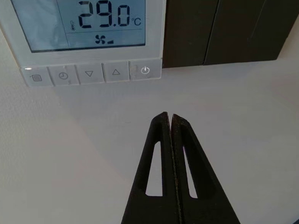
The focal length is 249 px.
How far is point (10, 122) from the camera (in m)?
0.190
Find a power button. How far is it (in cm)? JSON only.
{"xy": [145, 70], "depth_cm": 15.0}
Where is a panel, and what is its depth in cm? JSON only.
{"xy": [155, 27], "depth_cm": 13.1}
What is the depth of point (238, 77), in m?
0.190
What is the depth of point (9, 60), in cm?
15.2
